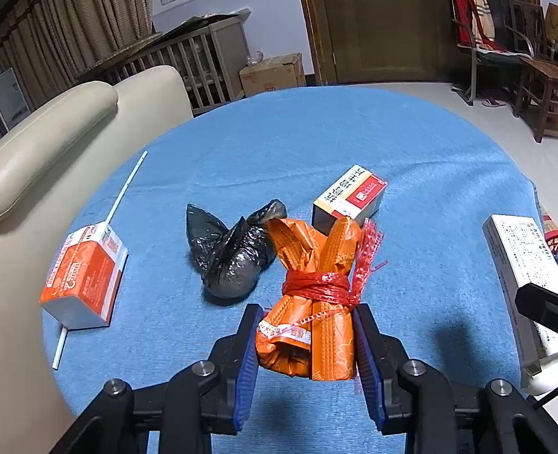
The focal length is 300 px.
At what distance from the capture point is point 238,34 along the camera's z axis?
6.911ft

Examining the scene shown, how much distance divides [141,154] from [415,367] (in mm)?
784

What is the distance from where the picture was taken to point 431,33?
194.9 centimetres

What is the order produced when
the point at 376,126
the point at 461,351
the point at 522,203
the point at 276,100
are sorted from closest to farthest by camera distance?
1. the point at 461,351
2. the point at 522,203
3. the point at 376,126
4. the point at 276,100

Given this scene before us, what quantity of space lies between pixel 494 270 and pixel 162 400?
0.319 m

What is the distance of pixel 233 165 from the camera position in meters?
0.530

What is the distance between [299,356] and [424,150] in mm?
443

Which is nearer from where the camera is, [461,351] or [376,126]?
[461,351]

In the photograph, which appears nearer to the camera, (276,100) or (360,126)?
(360,126)

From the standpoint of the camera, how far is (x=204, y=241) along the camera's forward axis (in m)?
0.327

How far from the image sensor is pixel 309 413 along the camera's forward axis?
21.1 cm

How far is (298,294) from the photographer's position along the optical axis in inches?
4.48

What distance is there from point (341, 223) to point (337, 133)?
0.452m

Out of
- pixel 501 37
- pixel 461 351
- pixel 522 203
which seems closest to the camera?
pixel 461 351

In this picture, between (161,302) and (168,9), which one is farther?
(168,9)

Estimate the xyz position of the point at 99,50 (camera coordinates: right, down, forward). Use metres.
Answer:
(-1.972, -1.889, 2.362)

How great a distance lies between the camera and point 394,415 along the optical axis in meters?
0.058

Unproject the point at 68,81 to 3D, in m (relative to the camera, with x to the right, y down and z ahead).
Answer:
(-2.579, -1.748, 2.612)

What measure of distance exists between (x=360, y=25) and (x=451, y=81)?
3.283ft

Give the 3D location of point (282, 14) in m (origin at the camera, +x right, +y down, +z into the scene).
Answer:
(-0.013, -1.827, 2.095)

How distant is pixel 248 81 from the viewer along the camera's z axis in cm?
215.4

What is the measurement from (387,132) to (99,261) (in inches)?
20.08

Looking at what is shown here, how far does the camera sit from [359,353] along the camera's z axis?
9.1 cm
